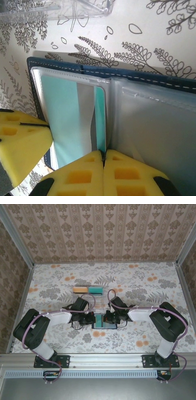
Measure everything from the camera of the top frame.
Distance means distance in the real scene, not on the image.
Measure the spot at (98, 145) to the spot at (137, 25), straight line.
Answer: Roughly 6.4cm.
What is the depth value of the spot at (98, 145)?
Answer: It's about 9.0cm away.
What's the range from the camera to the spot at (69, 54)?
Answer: It's about 9.9cm away.
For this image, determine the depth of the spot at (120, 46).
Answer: The depth is 7.5cm.
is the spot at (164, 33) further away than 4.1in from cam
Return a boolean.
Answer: False
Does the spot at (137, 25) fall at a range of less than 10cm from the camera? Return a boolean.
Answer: True
